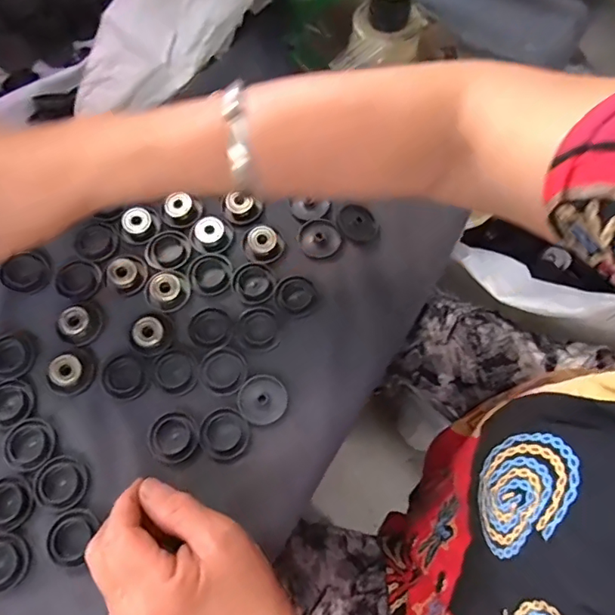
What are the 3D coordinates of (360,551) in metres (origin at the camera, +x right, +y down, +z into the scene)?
(0.047, 0.217, 0.447)

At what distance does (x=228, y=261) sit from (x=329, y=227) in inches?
3.29

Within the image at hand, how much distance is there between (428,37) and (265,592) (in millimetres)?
447

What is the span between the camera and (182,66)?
0.45 m

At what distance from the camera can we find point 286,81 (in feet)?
0.86

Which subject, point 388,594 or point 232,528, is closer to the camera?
point 232,528

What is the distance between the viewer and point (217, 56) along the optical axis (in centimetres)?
45.5

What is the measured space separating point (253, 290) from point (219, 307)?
29 millimetres

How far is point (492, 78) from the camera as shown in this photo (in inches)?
9.92

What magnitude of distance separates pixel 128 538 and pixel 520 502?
203mm

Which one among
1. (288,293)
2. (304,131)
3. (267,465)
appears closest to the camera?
(304,131)

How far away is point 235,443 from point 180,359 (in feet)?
0.24

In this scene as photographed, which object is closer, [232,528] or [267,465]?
[232,528]

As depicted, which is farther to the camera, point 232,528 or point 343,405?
point 343,405

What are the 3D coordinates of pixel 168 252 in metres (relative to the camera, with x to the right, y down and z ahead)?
(-0.109, -0.043, 0.393)

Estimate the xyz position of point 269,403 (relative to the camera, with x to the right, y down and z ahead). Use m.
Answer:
(-0.027, 0.066, 0.349)

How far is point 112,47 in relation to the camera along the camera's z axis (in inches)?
16.52

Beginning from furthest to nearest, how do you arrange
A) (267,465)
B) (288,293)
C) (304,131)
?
(288,293) > (267,465) > (304,131)

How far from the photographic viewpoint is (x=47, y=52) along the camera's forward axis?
46.6 centimetres

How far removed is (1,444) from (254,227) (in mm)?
235

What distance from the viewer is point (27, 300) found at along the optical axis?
37.6cm

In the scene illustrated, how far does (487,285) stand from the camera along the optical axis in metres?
0.45

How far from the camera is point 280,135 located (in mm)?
265
